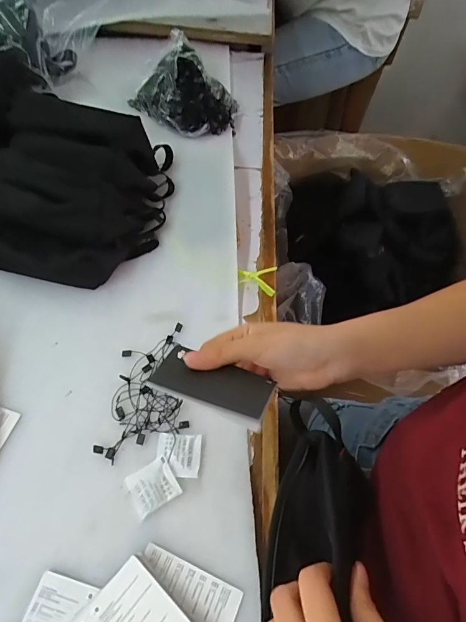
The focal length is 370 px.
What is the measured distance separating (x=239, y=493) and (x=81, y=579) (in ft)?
0.491

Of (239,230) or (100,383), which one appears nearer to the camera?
(100,383)

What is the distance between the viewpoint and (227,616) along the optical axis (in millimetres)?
304

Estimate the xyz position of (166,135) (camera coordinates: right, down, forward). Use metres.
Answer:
(-0.104, -0.275, 0.581)

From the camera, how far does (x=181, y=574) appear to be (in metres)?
0.317

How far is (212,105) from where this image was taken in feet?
1.875

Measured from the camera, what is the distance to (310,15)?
852mm

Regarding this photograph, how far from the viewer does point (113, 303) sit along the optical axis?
17.49 inches

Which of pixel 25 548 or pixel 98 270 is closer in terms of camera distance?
pixel 25 548

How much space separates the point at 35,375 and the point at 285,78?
0.849 metres

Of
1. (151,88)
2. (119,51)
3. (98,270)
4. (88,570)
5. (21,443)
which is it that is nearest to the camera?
(88,570)

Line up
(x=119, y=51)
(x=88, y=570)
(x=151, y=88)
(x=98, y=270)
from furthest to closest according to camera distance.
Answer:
(x=119, y=51)
(x=151, y=88)
(x=98, y=270)
(x=88, y=570)

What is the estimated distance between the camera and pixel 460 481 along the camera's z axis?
25.3 centimetres

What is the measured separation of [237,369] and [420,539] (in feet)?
0.575

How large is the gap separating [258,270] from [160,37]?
1.666 feet

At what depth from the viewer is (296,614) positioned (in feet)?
0.707

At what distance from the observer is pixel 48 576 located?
1.024 feet

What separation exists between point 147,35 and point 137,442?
70.1cm

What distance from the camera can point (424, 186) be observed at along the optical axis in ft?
3.099

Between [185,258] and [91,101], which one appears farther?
[91,101]

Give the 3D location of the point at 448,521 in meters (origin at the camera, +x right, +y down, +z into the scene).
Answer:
(0.145, 0.141, 0.249)

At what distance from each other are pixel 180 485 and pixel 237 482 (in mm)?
54

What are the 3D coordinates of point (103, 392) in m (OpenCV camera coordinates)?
(-0.138, 0.086, 0.393)
